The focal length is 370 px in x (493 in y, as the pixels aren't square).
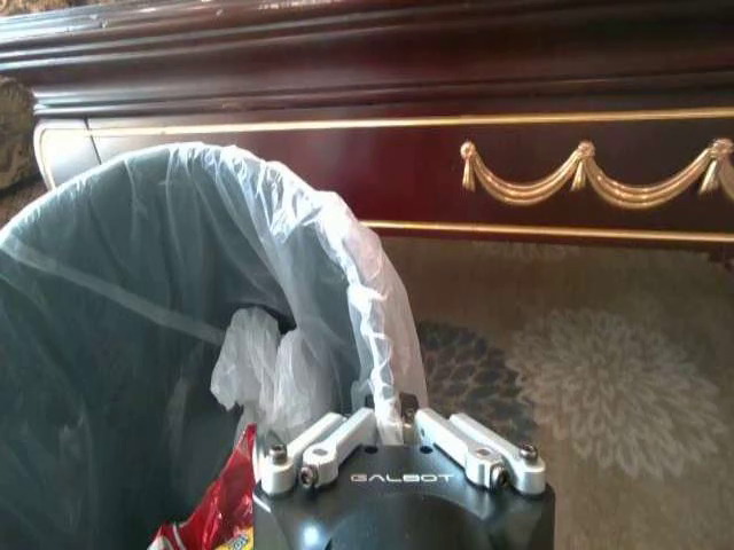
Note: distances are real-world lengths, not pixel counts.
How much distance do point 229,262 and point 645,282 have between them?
920mm

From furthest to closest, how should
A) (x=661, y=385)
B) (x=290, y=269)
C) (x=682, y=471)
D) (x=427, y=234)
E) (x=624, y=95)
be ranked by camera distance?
(x=661, y=385), (x=682, y=471), (x=427, y=234), (x=624, y=95), (x=290, y=269)

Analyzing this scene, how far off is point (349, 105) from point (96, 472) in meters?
0.334

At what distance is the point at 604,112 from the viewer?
0.356 metres

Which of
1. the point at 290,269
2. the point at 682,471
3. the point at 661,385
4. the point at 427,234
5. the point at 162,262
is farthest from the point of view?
the point at 661,385

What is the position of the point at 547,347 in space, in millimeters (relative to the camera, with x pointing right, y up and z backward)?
(348, -98, -728)

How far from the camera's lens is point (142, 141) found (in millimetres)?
486

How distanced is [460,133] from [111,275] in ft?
1.068

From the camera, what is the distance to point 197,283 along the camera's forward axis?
0.880ft

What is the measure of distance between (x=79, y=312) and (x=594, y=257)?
3.336 ft

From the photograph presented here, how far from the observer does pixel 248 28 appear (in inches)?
14.44

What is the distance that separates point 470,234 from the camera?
0.430 m

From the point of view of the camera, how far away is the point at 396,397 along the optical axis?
0.579 feet

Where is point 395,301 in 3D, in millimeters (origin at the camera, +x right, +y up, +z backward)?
(13, -8, -194)

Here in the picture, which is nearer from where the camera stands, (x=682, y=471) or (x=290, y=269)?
(x=290, y=269)

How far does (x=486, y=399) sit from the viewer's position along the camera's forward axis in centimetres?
65.9

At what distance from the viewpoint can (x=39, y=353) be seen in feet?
0.753

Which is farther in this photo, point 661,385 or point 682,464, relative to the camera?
point 661,385

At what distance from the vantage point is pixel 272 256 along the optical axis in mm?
221

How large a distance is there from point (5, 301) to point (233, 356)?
0.131 metres

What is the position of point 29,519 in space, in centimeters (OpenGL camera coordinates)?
(-20.6, -10.8, -22.4)

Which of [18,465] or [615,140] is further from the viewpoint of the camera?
[615,140]

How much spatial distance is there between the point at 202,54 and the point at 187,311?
0.240 m
